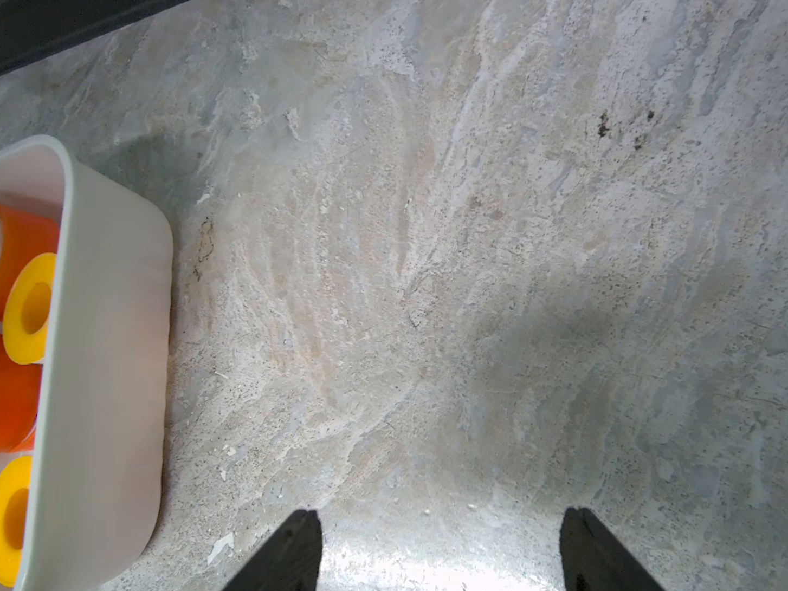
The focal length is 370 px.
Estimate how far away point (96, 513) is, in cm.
17.5
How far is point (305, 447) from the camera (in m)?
0.188
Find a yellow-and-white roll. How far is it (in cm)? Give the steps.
Location: (26, 315)
Edge pixels: (20, 363), (34, 257)
Span in pixels = sqrt((34 - 20)**2 + (363 - 257)**2) = 107 px
True span ~ 5.5 cm
Depth = focal length * true span / span in pixels = 370 * 5.5 / 107 = 19.0 cm
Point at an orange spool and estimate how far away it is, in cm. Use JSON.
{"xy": [30, 231], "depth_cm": 22.0}
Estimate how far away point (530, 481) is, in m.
0.152
